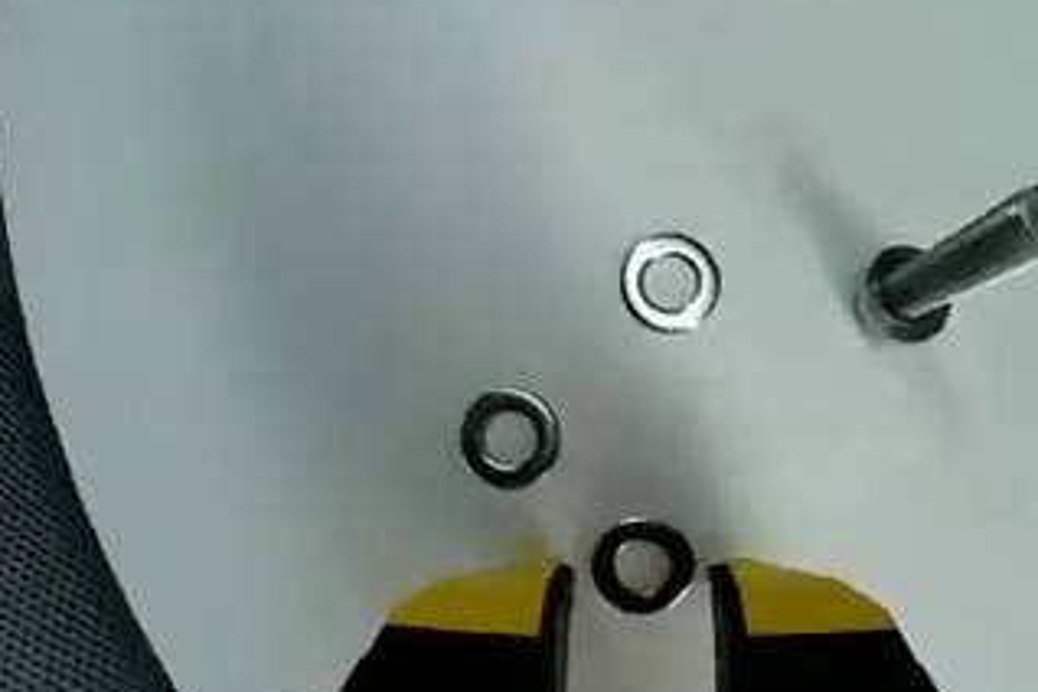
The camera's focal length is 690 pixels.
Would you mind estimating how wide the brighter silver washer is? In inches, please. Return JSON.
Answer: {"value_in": 0.8}
